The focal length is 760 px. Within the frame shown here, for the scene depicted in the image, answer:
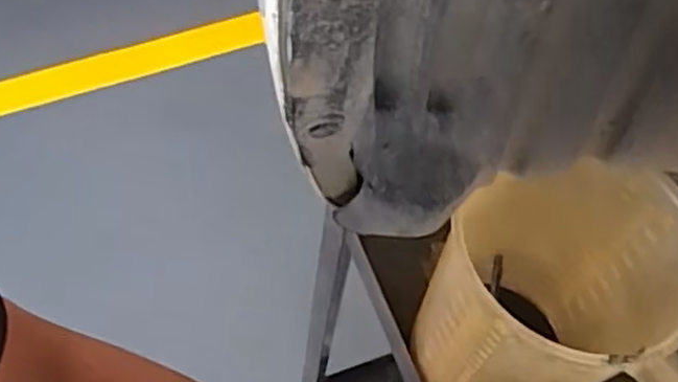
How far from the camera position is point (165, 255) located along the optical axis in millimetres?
2171

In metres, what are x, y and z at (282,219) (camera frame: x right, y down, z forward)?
(-0.162, 0.081, 2.180)

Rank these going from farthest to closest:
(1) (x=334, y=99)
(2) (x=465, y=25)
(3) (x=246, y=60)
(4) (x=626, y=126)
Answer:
(3) (x=246, y=60) > (4) (x=626, y=126) > (2) (x=465, y=25) > (1) (x=334, y=99)

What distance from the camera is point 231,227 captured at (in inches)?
85.89

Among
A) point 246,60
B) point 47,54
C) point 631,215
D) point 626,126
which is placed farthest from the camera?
point 47,54

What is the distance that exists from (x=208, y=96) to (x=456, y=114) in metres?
1.722

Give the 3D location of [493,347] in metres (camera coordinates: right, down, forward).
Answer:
(0.118, 0.120, 0.576)

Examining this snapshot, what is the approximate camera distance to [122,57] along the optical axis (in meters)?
1.959

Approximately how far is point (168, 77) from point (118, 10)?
0.345 m

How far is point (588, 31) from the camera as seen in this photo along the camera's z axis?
1.272 feet

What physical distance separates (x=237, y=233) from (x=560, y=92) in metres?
1.823

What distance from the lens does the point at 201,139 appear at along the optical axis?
82.95 inches

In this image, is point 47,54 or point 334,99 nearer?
point 334,99

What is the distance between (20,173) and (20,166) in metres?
0.017

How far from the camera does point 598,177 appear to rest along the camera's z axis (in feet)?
2.146

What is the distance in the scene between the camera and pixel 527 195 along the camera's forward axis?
0.696 m

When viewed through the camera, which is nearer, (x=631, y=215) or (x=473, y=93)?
(x=473, y=93)

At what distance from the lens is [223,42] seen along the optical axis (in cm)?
197.7

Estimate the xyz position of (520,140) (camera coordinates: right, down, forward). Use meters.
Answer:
(0.110, -0.030, 0.458)

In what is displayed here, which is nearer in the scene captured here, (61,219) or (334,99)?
(334,99)

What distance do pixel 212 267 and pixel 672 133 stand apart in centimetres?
182.1

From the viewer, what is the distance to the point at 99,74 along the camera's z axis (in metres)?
1.932

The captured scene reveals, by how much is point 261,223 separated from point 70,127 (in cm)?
58.5
